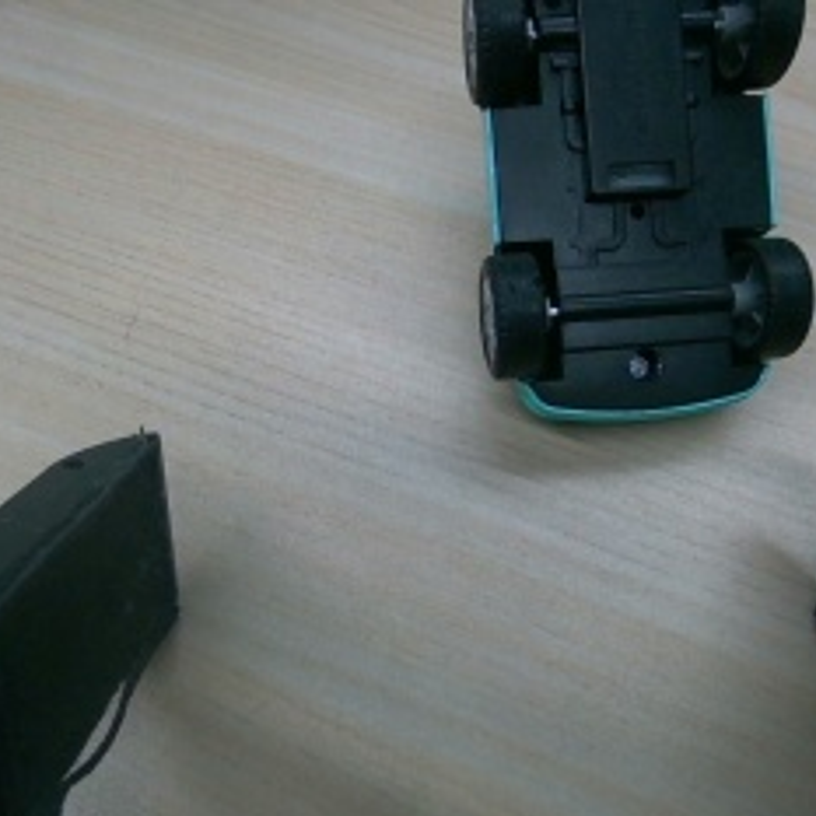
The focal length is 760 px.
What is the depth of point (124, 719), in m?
0.093
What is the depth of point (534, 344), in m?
0.097
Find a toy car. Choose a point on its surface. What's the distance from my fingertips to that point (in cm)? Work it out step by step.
Where the fingertips would meet: at (489, 464), depth ~ 11.2 cm
Toy car: at (646, 292), depth ~ 10.0 cm
Ahead = object depth - fingertip depth = 10.0 - 11.2 = -1.2 cm
Right of the fingertips ~ 2.0 cm
Down from the fingertips ~ -2.3 cm
Distance = sqrt(ahead**2 + right**2 + down**2) = sqrt((-1.2)**2 + 2.0**2 + (-2.3)**2) = 3.3 cm
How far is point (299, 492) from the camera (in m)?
0.108
